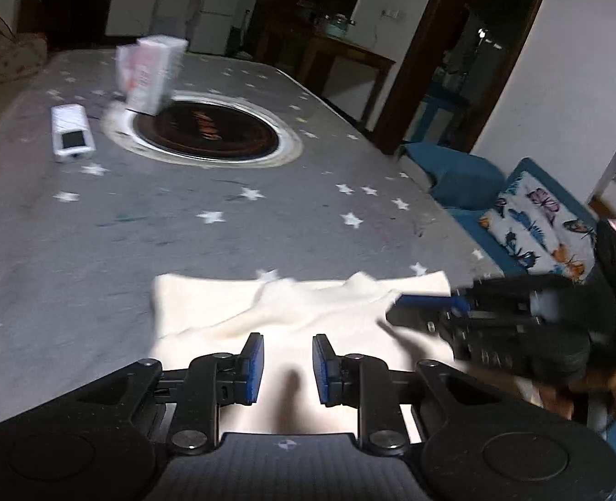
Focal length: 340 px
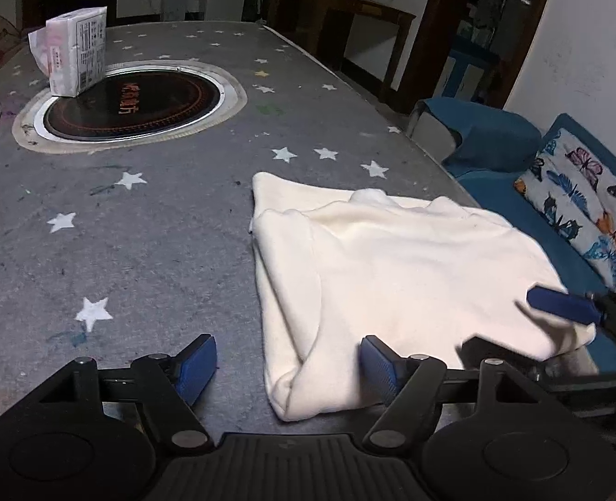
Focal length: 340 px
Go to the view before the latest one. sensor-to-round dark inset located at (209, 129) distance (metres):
0.49
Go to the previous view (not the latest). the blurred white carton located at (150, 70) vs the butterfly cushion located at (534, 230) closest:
blurred white carton
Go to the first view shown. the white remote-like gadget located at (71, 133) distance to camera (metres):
0.33
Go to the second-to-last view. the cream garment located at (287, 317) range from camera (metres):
0.23
